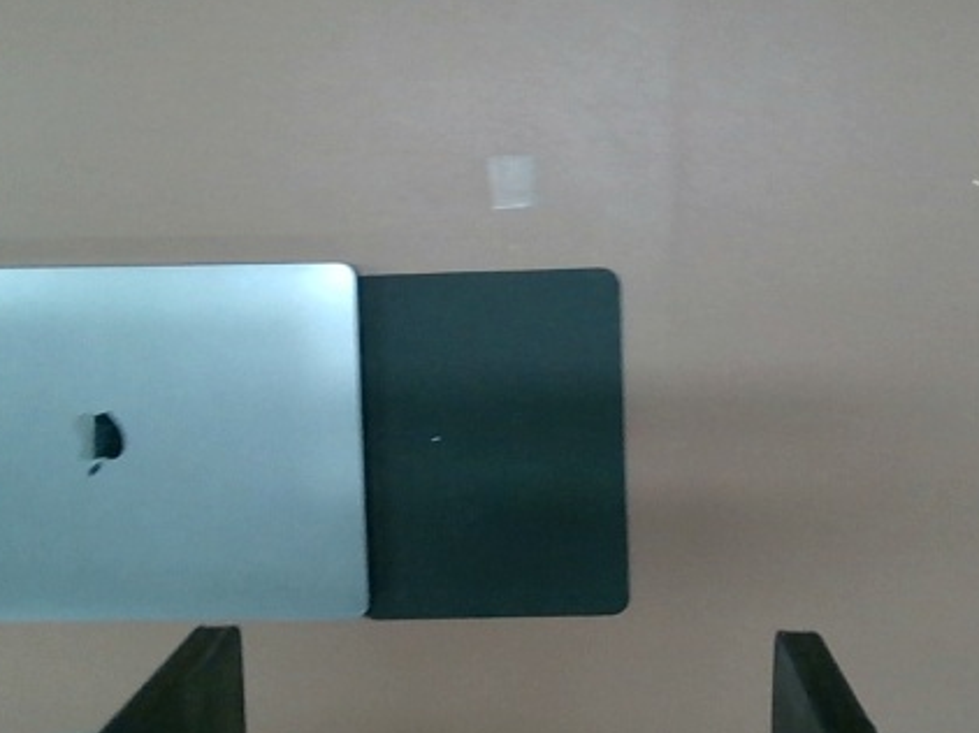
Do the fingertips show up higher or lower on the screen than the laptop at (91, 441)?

lower

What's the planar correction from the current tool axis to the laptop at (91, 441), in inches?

10.5 in left, 1.8 in down

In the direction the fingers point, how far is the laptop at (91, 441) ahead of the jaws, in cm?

approximately 35.3 cm

